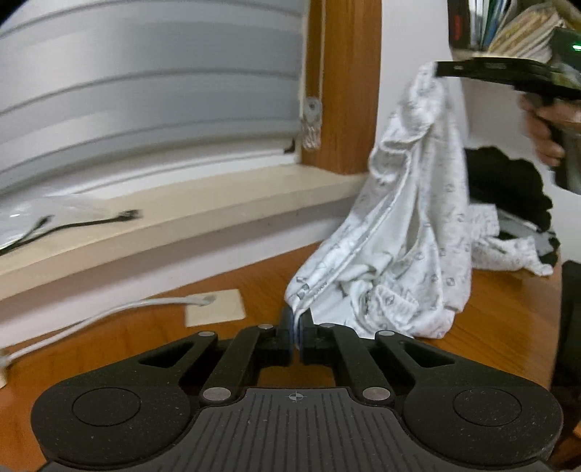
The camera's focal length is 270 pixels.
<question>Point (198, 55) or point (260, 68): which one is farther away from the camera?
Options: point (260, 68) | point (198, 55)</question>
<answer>point (260, 68)</answer>
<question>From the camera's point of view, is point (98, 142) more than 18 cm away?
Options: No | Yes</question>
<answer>Yes</answer>
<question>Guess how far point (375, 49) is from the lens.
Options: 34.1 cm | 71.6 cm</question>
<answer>34.1 cm</answer>
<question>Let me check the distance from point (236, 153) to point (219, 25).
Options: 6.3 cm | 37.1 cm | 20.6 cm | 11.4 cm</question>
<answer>20.6 cm</answer>
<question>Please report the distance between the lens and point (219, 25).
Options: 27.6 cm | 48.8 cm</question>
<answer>27.6 cm</answer>
